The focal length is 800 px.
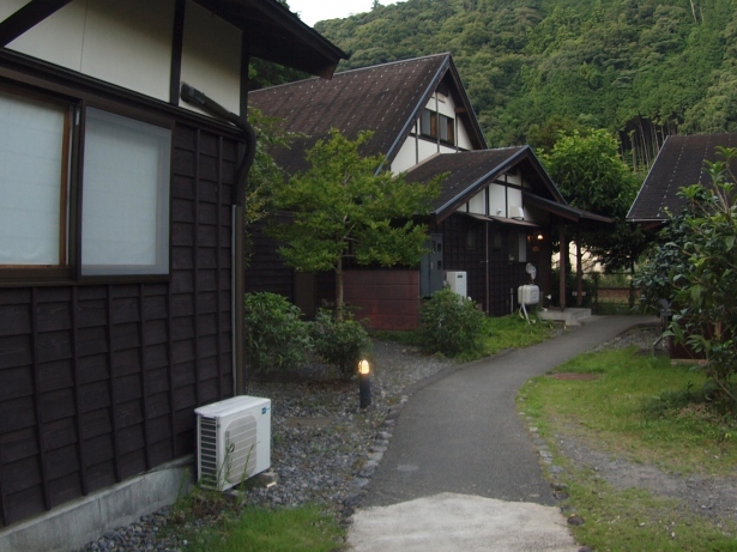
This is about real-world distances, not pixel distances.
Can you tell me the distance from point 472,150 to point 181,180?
53.2 feet

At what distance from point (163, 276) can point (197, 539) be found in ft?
5.66

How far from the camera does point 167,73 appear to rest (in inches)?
216

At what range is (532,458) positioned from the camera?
297 inches

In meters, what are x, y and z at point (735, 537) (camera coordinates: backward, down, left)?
(-5.21, 1.63, -2.30)

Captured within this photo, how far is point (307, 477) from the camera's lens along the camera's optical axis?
685 centimetres

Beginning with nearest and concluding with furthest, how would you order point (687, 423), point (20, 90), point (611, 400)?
1. point (20, 90)
2. point (687, 423)
3. point (611, 400)

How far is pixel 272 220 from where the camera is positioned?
1614cm

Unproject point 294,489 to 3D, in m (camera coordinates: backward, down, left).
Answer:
(-6.47, 1.68, 0.60)

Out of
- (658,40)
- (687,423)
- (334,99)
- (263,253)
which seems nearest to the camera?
(687,423)

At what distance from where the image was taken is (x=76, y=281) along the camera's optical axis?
15.1ft

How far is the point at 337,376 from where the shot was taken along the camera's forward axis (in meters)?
11.6

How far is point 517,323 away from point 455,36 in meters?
34.2

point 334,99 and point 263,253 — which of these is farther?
point 334,99

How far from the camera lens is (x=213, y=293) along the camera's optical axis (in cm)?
627

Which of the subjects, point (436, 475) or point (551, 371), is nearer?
point (436, 475)

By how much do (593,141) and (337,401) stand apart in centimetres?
1786

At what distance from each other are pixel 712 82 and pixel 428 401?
37.9m

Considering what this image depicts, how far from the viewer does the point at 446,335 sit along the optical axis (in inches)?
551

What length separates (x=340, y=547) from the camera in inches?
206

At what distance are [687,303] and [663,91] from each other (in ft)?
141

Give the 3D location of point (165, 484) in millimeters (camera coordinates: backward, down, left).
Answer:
(-5566, 1420, 1392)
